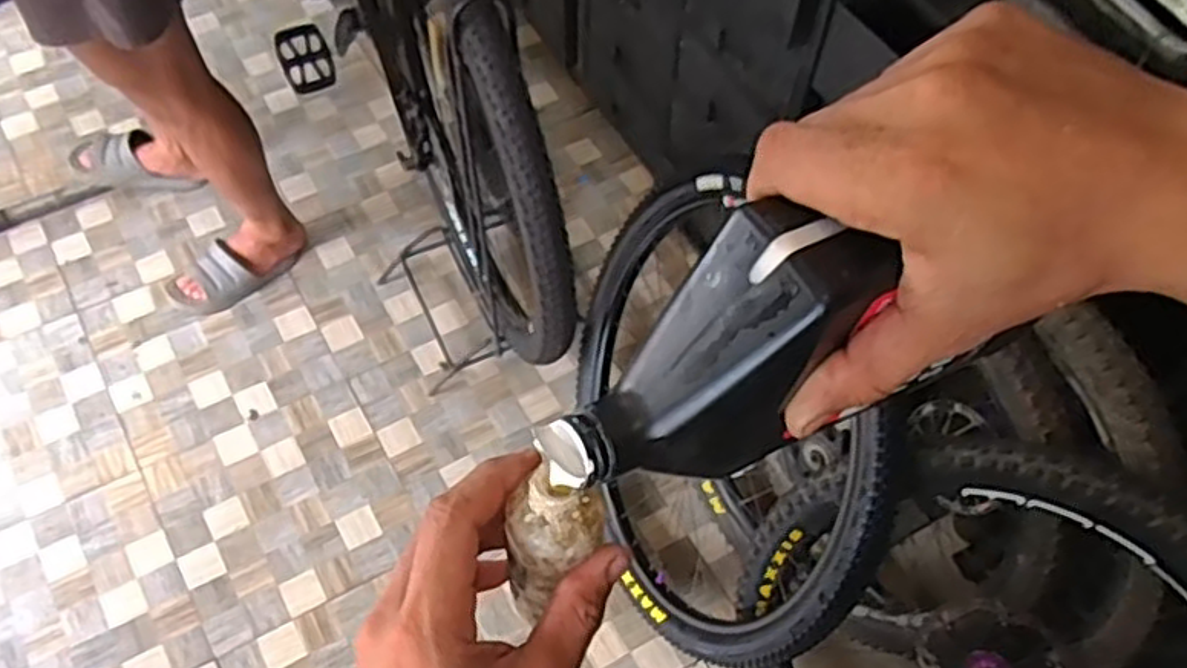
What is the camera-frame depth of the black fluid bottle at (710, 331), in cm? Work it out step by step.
Edges: (820, 214), (582, 487)
Real span across the line of sight: about 12.7 cm
Apparent span = sqrt((820 - 582)^2 + (487 - 214)^2) = 362 px
Focal length: about 890 px
Depth = focal length * real span / apparent span = 890 * 12.7 / 362 = 31.2 cm
